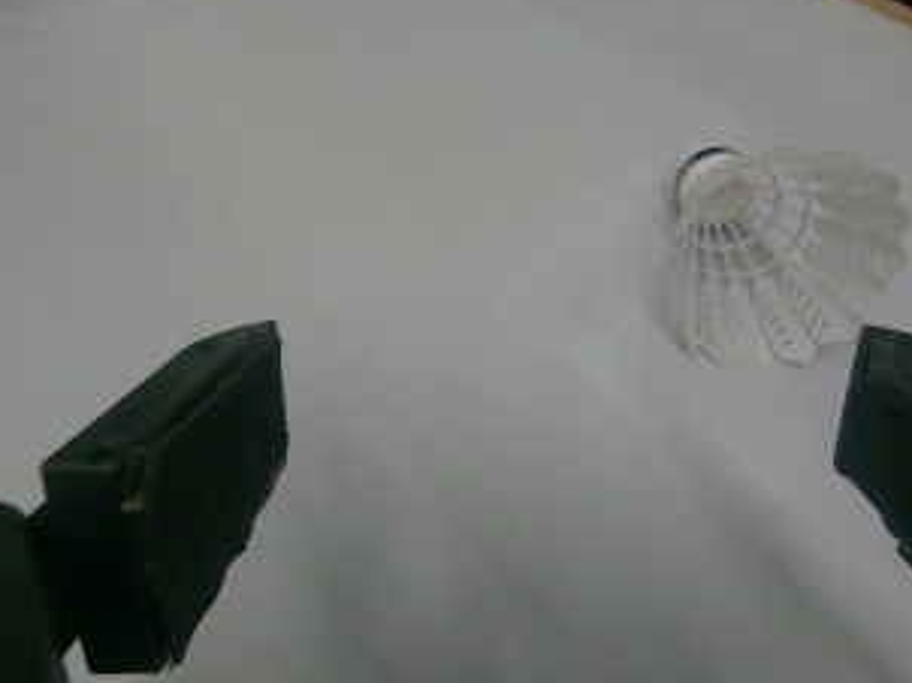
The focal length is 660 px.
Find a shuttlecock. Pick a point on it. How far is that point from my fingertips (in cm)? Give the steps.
Where the fingertips would meet: pixel (546, 358), depth ≈ 11.2 cm
Shuttlecock: pixel (777, 249), depth ≈ 21.5 cm
Forward = object depth − fingertip depth = 21.5 − 11.2 = 10.3 cm
Right of the fingertips ≈ 8.4 cm
Down from the fingertips ≈ -3.0 cm
Total distance = √(forward² + right² + down²) = √(10.3² + 8.4² + (-3.0)²) = 13.6 cm
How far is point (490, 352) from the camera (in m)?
0.181
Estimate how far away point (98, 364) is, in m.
0.164
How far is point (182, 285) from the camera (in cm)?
18.3
